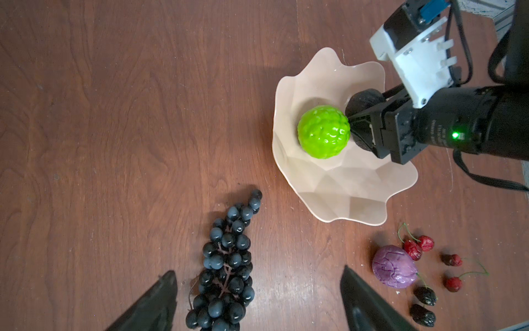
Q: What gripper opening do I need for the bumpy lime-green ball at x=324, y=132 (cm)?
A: Approximately 7.7 cm.
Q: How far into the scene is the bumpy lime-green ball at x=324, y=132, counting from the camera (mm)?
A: Approximately 274 mm.
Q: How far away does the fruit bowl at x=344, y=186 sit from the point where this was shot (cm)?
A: Approximately 29.9 cm.
